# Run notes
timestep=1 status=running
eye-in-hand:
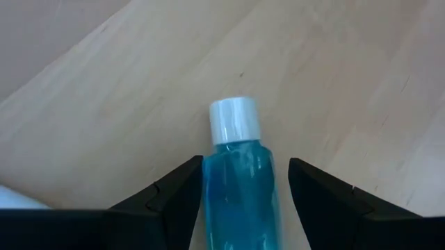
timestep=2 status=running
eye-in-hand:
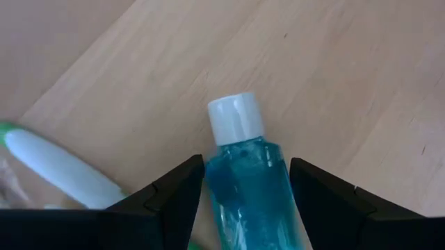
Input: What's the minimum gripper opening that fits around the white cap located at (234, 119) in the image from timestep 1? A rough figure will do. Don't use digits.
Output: Two centimetres
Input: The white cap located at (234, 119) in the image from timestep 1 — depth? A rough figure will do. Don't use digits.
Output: Ten centimetres
